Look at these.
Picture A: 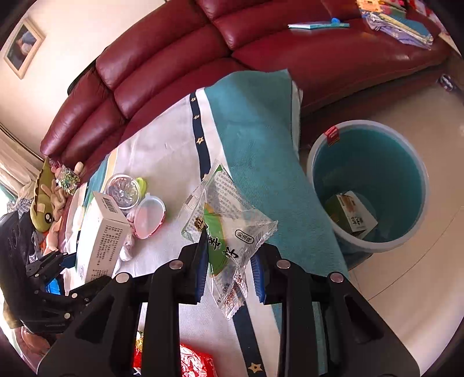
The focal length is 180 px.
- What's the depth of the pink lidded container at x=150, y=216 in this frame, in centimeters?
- 26.9 cm.
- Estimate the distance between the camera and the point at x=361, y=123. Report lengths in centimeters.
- 24.7 cm.
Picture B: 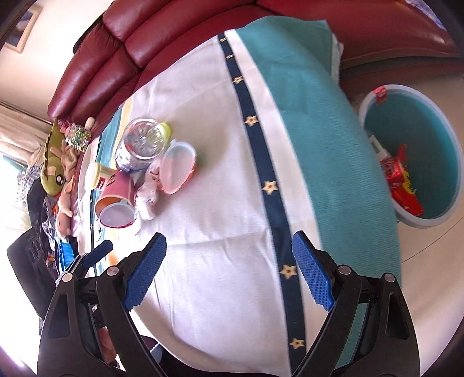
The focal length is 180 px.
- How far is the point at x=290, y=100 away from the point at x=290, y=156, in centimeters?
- 7.6 cm.
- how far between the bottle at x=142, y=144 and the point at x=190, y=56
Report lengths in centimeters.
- 30.2 cm.
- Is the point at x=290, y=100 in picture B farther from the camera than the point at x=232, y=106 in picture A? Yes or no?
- No.
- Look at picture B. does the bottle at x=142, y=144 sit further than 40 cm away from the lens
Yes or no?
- No.
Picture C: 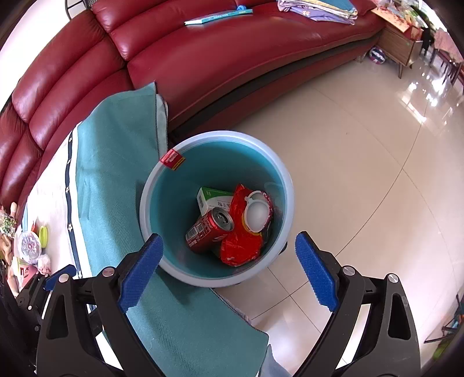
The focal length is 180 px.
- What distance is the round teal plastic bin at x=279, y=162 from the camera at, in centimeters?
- 23.6 cm.
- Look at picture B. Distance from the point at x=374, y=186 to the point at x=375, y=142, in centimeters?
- 23.9 cm.
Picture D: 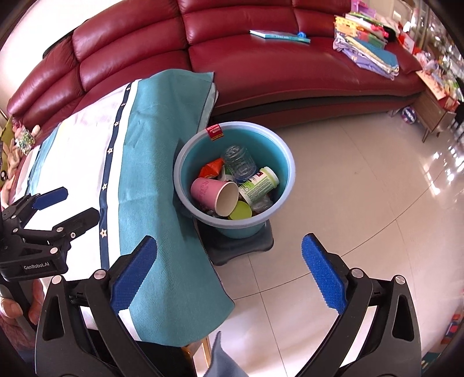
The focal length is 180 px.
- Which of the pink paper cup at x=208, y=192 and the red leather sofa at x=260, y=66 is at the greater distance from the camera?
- The red leather sofa.
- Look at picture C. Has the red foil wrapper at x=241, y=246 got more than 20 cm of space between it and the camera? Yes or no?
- Yes.
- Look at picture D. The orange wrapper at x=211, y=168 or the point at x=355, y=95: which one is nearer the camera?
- The orange wrapper at x=211, y=168.
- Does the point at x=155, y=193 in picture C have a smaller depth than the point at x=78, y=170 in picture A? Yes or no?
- Yes.
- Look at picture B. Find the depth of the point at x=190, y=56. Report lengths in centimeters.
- 34.8 cm.
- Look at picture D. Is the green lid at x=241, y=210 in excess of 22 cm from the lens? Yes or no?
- Yes.
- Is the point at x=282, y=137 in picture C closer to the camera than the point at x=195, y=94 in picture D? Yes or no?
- No.
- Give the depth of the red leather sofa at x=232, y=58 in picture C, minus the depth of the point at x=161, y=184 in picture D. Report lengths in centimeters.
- 15.2 cm.
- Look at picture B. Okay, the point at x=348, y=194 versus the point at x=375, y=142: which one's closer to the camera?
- The point at x=348, y=194.
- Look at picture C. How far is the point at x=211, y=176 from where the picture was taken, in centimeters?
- 38.0 cm.
